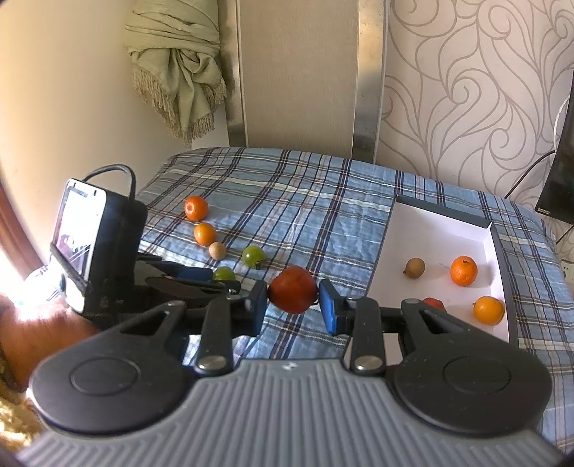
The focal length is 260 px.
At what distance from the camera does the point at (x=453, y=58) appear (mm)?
It's 420 mm away.

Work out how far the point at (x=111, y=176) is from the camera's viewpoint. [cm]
About 54.2 cm.

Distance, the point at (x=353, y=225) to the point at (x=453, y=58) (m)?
It comes to 0.448 m.

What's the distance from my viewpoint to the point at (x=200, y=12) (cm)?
Around 43.0 cm.

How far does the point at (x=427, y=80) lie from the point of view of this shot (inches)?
Around 18.8 in.

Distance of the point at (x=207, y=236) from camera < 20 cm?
no

